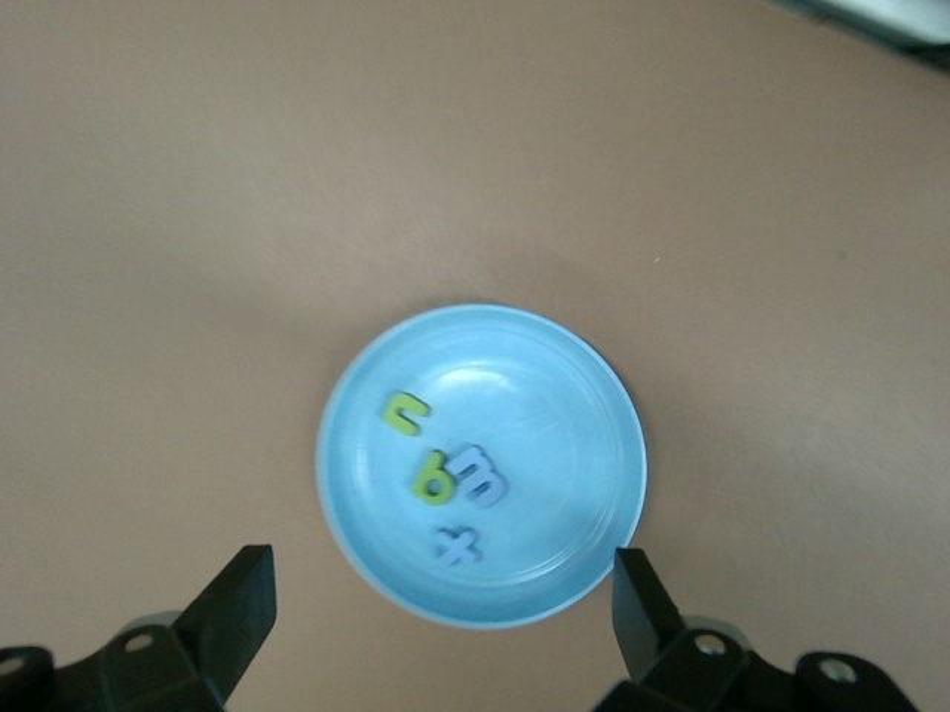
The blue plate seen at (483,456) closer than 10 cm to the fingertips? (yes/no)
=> No.
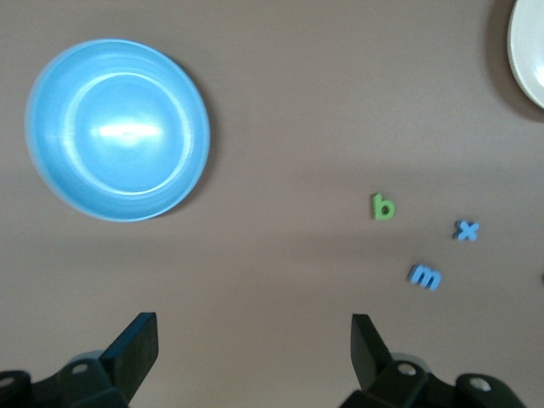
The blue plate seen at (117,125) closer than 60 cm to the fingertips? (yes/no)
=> Yes.
